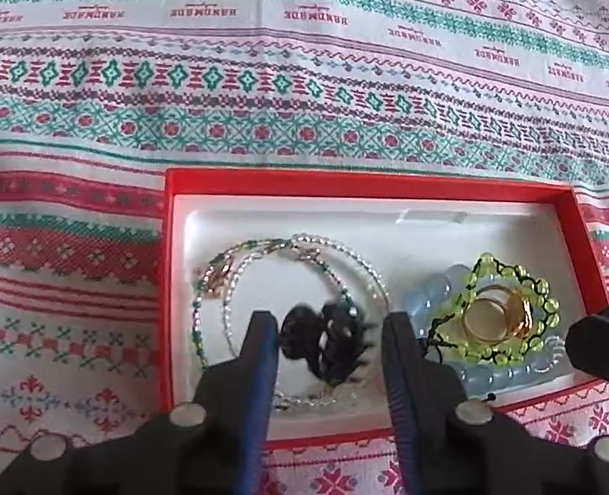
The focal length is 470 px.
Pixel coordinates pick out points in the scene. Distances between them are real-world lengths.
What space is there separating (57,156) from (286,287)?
0.395ft

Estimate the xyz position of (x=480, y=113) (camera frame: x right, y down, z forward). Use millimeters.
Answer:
(115, -86, 279)

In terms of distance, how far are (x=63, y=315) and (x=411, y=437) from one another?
0.15m

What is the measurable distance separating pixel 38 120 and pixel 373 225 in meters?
0.16

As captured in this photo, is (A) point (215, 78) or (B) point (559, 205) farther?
(A) point (215, 78)

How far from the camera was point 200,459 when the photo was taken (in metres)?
0.07

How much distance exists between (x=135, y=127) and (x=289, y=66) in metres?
0.09

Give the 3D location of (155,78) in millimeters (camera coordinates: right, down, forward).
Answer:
(-76, -84, 215)

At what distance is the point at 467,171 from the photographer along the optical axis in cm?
24.2

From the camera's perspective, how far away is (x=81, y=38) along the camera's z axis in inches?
8.56

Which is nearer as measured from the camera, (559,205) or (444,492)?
(444,492)

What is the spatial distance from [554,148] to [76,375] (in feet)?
1.01

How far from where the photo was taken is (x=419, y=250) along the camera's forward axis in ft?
0.60

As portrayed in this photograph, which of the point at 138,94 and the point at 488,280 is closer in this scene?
the point at 488,280

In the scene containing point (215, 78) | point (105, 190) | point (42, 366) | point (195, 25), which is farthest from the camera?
point (195, 25)

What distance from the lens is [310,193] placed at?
174 mm

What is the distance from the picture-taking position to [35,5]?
236 mm

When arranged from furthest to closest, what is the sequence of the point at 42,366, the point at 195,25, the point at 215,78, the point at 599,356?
the point at 195,25
the point at 215,78
the point at 42,366
the point at 599,356

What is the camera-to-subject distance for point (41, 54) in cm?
20.6

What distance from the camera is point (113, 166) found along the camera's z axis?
0.20m

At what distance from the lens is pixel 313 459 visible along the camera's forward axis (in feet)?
0.57

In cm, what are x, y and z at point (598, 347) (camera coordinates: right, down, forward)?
(9.2, 3.4, 12.5)

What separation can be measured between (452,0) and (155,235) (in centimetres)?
27.8
